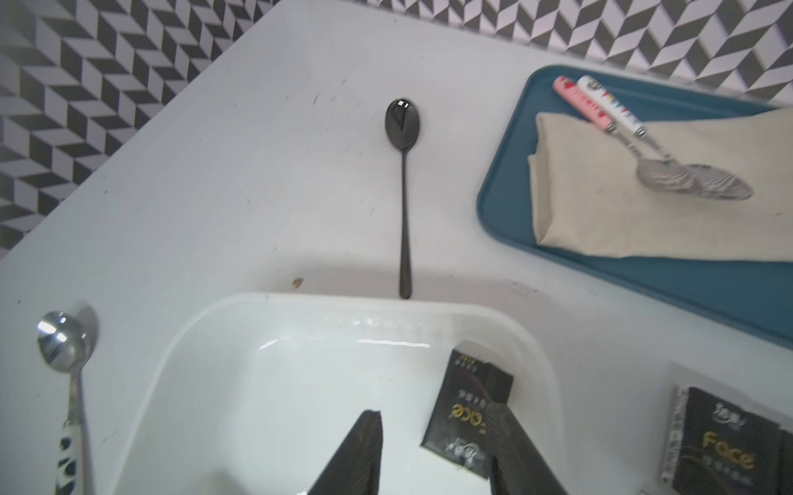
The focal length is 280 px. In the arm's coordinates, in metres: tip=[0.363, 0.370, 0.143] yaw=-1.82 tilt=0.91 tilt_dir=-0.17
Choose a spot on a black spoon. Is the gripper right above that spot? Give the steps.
Black spoon: pixel (403, 193)
Going straight down, the gripper lands at: (430, 406)
Offset right in the picture ~ -0.024 m
Offset up in the picture ~ 0.178 m
Picture right, in the arm's axes = (cos(yaw), sin(yaw)) = (cos(-1.82), sin(-1.82)) = (-0.247, -0.969)
Picture up, in the arm's axes = (-sin(yaw), cos(yaw)) = (0.969, -0.247)
Move = offset right * picture right + offset up * picture up = -0.024 * (-0.247, -0.969) + 0.178 * (0.969, -0.247) = (0.178, -0.021) m
New position = tip + move = (0.363, 0.370) + (0.178, -0.021) = (0.541, 0.349) m
Length of the move = sqrt(0.178**2 + (-0.021)**2) = 0.179 m
Lined up (within 0.02 m)? 0.179 >= 0.02, so no
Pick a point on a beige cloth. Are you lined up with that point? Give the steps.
Beige cloth: pixel (601, 205)
Going straight down, the gripper lands at: (430, 406)
Offset right in the picture ~ 0.144 m
Offset up in the picture ~ 0.141 m
Picture right, in the arm's axes = (cos(yaw), sin(yaw)) = (cos(-1.82), sin(-1.82)) = (-0.247, -0.969)
Picture up, in the arm's axes = (-sin(yaw), cos(yaw)) = (0.969, -0.247)
Move = offset right * picture right + offset up * picture up = 0.144 * (-0.247, -0.969) + 0.141 * (0.969, -0.247) = (0.101, -0.174) m
New position = tip + move = (0.363, 0.370) + (0.101, -0.174) = (0.464, 0.196) m
Length of the move = sqrt(0.101**2 + (-0.174)**2) = 0.201 m
Lined up (within 0.02 m)? 0.201 >= 0.02, so no
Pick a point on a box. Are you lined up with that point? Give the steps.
Box: pixel (257, 386)
Going straight down, the gripper lands at: (430, 406)
Offset right in the picture ~ -0.140 m
Offset up in the picture ~ 0.011 m
Picture right, in the arm's axes = (cos(yaw), sin(yaw)) = (cos(-1.82), sin(-1.82)) = (-0.247, -0.969)
Picture up, in the arm's axes = (-sin(yaw), cos(yaw)) = (0.969, -0.247)
Move = offset right * picture right + offset up * picture up = -0.140 * (-0.247, -0.969) + 0.011 * (0.969, -0.247) = (0.045, 0.133) m
New position = tip + move = (0.363, 0.370) + (0.045, 0.133) = (0.408, 0.503) m
Length of the move = sqrt(0.045**2 + 0.133**2) = 0.140 m
Lined up (within 0.02 m)? 0.140 >= 0.02, so no
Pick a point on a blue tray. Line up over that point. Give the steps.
Blue tray: pixel (687, 295)
Going straight down, the gripper lands at: (430, 406)
Offset right in the picture ~ 0.201 m
Offset up in the picture ~ 0.075 m
Picture right, in the arm's axes = (cos(yaw), sin(yaw)) = (cos(-1.82), sin(-1.82)) = (-0.247, -0.969)
Picture up, in the arm's axes = (-sin(yaw), cos(yaw)) = (0.969, -0.247)
Move = offset right * picture right + offset up * picture up = 0.201 * (-0.247, -0.969) + 0.075 * (0.969, -0.247) = (0.023, -0.213) m
New position = tip + move = (0.363, 0.370) + (0.023, -0.213) = (0.386, 0.157) m
Length of the move = sqrt(0.023**2 + (-0.213)**2) = 0.214 m
Lined up before moving (within 0.02 m)? 0.214 >= 0.02, so no
